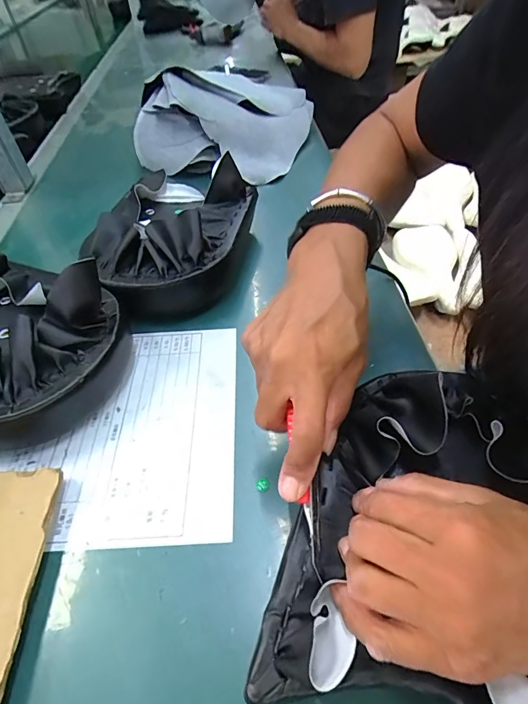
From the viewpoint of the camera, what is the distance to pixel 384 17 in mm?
1019

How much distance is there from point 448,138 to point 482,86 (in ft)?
0.12

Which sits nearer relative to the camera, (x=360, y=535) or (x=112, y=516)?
(x=360, y=535)

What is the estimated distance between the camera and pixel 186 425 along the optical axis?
347mm

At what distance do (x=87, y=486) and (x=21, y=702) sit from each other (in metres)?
0.12

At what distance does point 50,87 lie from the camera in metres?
0.96

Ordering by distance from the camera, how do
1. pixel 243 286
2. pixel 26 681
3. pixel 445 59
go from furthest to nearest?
pixel 243 286, pixel 445 59, pixel 26 681

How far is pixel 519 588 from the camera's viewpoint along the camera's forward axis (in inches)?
6.29

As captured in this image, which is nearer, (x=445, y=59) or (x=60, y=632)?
(x=60, y=632)

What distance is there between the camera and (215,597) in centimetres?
25.7

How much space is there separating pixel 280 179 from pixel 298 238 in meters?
0.40

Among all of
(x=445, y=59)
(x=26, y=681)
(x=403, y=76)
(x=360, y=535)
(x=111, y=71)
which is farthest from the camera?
(x=403, y=76)

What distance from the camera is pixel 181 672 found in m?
0.23

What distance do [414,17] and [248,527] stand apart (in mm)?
2465

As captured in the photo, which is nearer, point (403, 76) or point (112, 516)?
point (112, 516)

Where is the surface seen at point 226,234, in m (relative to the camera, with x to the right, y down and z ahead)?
(-0.042, -0.131, 0.448)

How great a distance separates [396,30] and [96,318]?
124.9cm

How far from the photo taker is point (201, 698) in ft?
0.74

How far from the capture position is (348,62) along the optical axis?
0.98 m

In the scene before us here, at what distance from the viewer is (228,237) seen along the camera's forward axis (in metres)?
0.44

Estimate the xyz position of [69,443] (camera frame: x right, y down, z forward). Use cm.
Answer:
(-16.0, 7.6, 33.3)

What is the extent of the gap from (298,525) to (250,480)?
81 mm

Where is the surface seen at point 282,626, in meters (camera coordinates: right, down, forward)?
(0.009, 0.140, 0.206)
